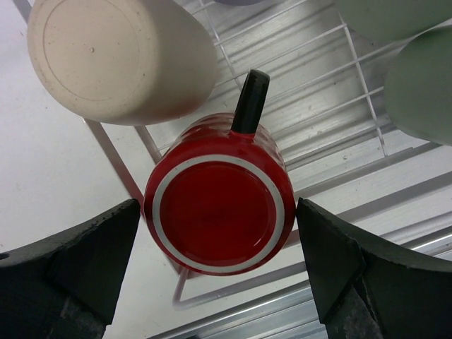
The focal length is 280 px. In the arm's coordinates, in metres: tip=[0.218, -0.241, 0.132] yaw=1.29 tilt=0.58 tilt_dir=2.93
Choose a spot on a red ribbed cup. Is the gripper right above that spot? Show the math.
Red ribbed cup: at (219, 215)
Going straight down, the gripper lands at: (215, 217)
Gap right in the picture ~ 0.003 m
Gap up in the picture ~ 0.004 m
Picture right, in the arm's axes = (cos(yaw), sin(yaw)) = (cos(1.29), sin(1.29)) = (0.277, 0.961)
Picture up, in the arm's axes = (-sin(yaw), cos(yaw)) = (-0.961, 0.277)
Move = gap right * picture right + gap up * picture up = 0.003 * (0.277, 0.961) + 0.004 * (-0.961, 0.277) = (-0.003, 0.004) m
Target = tip + move = (0.218, -0.241) + (-0.003, 0.004) = (0.215, -0.237) m
Length of the move = sqrt((-0.003)**2 + 0.004**2) = 0.005 m
Lined up (within 0.02 m)? 0.005 < 0.02, so yes
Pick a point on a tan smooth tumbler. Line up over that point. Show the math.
Tan smooth tumbler: at (120, 56)
Going straight down, the gripper lands at: (215, 217)
Gap right in the picture ~ -0.033 m
Gap up in the picture ~ 0.077 m
Picture right, in the arm's axes = (cos(yaw), sin(yaw)) = (cos(1.29), sin(1.29)) = (0.277, 0.961)
Picture up, in the arm's axes = (-sin(yaw), cos(yaw)) = (-0.961, 0.277)
Move = gap right * picture right + gap up * picture up = -0.033 * (0.277, 0.961) + 0.077 * (-0.961, 0.277) = (-0.083, -0.010) m
Target = tip + move = (0.218, -0.241) + (-0.083, -0.010) = (0.135, -0.251) m
Length of the move = sqrt((-0.083)**2 + (-0.010)**2) = 0.084 m
Lined up to begin with (within 0.02 m)? 0.084 >= 0.02, so no
